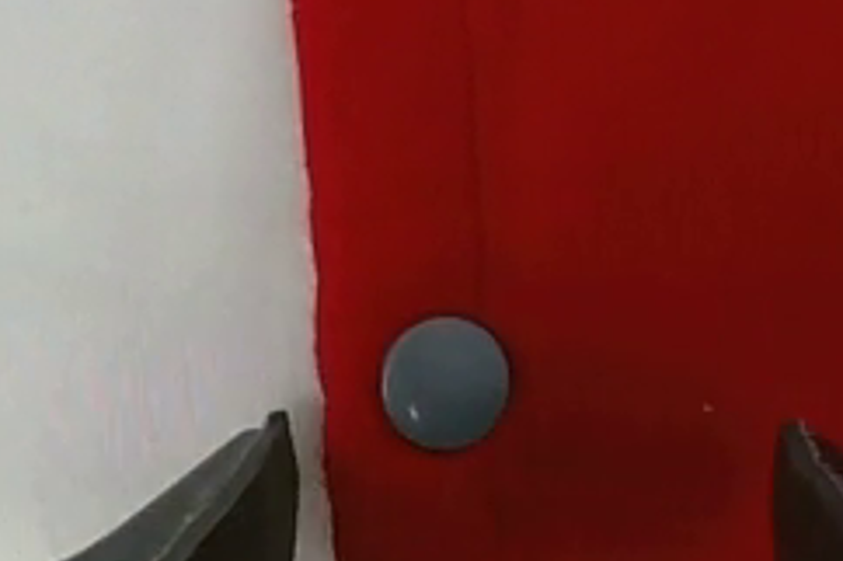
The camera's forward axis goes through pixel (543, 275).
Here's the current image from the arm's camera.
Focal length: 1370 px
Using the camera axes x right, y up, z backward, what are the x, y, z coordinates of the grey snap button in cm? (-1.1, -1.3, -16.2)
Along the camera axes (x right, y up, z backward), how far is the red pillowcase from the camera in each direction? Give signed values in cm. (0.9, 1.7, -16.2)
